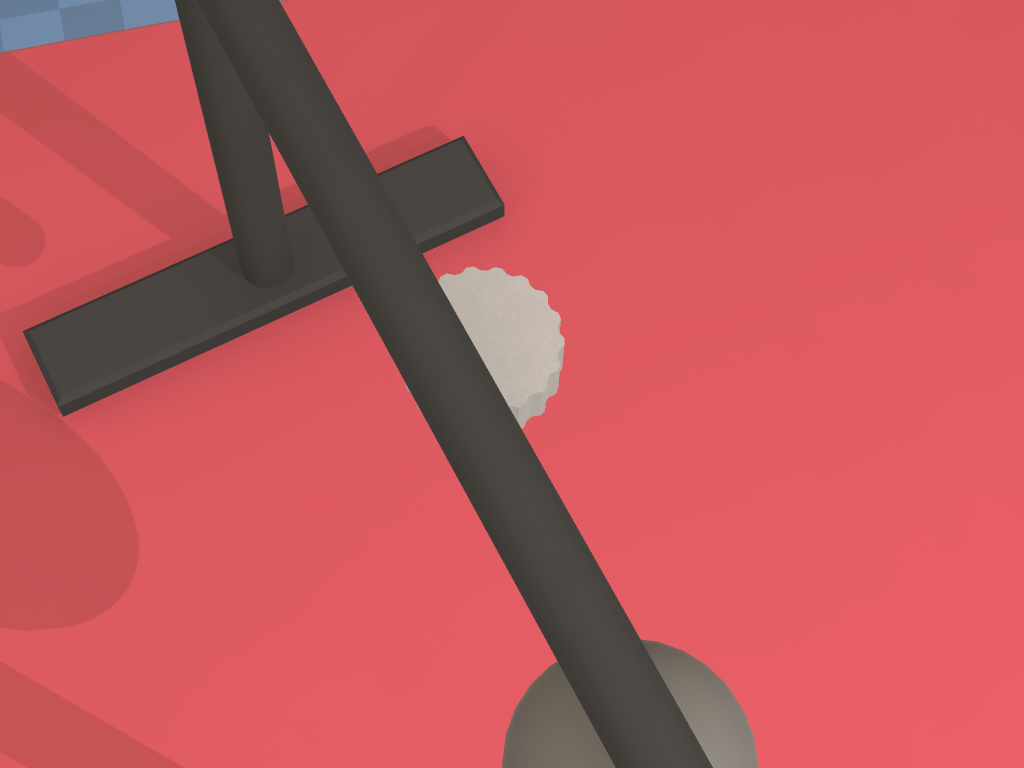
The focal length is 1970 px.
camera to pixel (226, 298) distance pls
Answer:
63.9 centimeters.
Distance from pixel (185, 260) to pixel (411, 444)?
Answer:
9.7 centimeters.
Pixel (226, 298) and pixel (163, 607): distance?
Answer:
10.2 centimeters.
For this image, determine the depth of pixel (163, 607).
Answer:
61.0 centimeters.
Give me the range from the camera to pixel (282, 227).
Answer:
61.5 centimeters.
